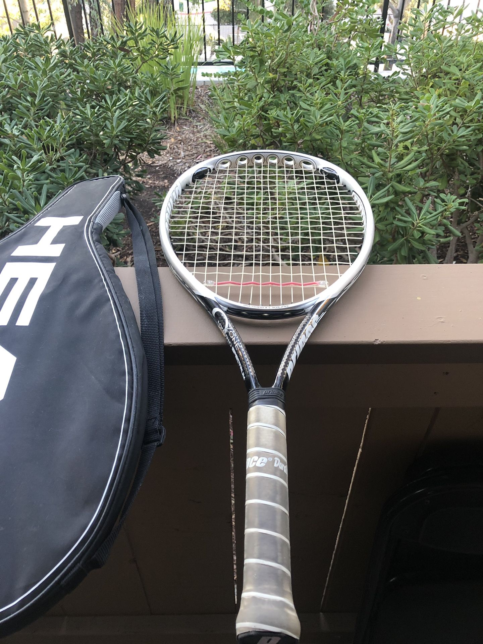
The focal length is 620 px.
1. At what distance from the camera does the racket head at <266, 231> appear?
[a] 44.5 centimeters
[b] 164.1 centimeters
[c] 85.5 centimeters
[c]
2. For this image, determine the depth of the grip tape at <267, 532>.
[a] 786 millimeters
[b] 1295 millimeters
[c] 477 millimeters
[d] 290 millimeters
[c]
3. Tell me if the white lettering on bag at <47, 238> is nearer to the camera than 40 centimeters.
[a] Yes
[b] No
[b]
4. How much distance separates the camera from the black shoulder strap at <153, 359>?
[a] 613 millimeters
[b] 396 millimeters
[a]
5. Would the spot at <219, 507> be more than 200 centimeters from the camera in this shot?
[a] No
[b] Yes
[a]
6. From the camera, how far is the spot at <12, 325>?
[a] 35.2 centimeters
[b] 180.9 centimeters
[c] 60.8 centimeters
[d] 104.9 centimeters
[c]
